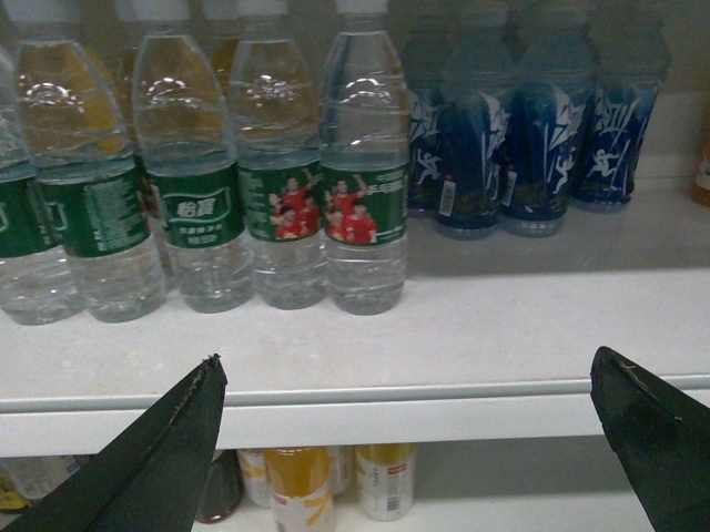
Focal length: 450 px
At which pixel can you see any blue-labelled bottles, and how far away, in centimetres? <521, 145>, 44 cm
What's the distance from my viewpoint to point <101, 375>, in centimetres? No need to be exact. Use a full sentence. Measured from the camera, point <101, 375> is 30 cm away.
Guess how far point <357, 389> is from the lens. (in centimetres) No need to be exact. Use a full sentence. The distance from the camera to point <357, 389> is 28 cm.
